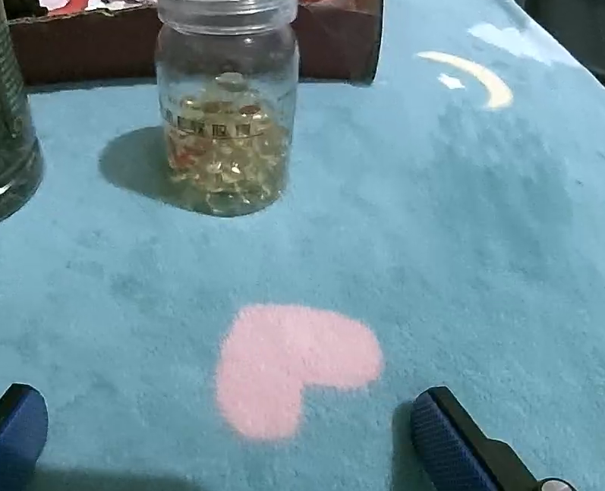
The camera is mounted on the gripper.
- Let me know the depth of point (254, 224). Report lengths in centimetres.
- 15.5 centimeters
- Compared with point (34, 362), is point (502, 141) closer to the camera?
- No
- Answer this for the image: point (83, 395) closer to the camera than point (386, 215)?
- Yes
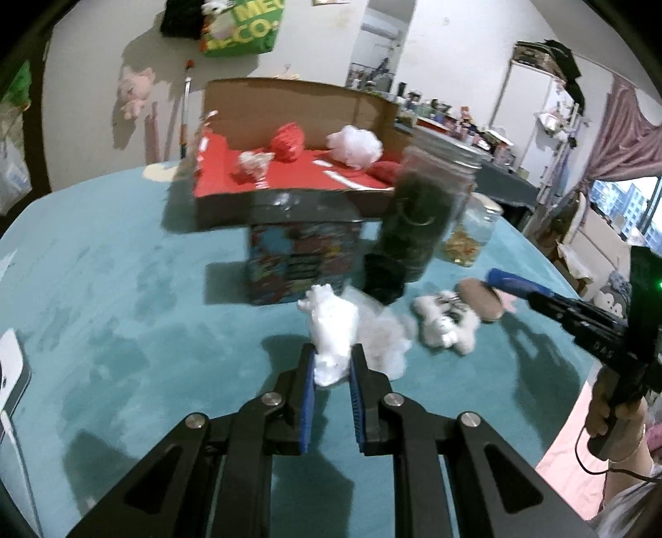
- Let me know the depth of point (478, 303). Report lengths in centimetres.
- 20.3 centimeters
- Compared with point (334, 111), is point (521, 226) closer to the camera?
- No
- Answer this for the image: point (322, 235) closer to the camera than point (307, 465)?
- No
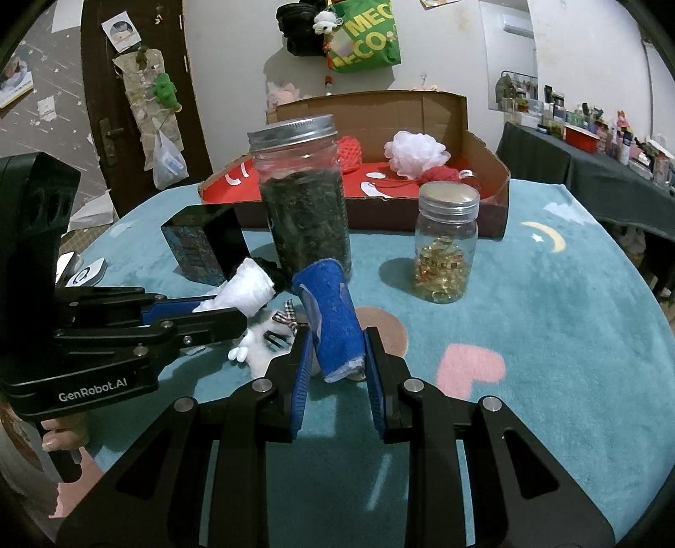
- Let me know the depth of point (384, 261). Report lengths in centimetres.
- 22.5 centimeters
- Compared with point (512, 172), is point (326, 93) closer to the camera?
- No
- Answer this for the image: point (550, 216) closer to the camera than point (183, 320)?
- No
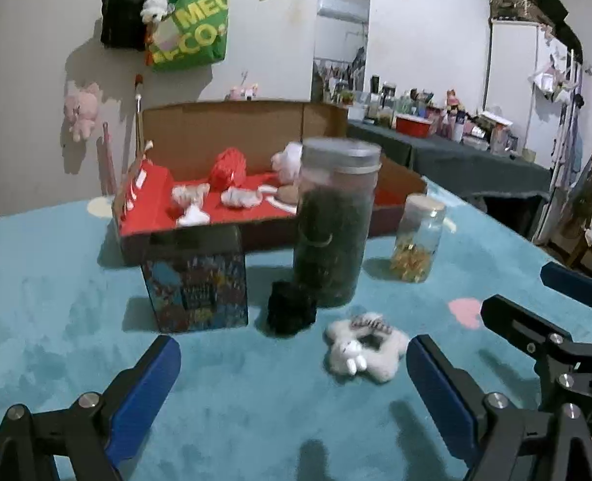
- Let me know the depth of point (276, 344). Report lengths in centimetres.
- 20.2 centimeters
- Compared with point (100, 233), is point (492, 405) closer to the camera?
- Yes
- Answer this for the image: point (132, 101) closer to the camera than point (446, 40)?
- Yes
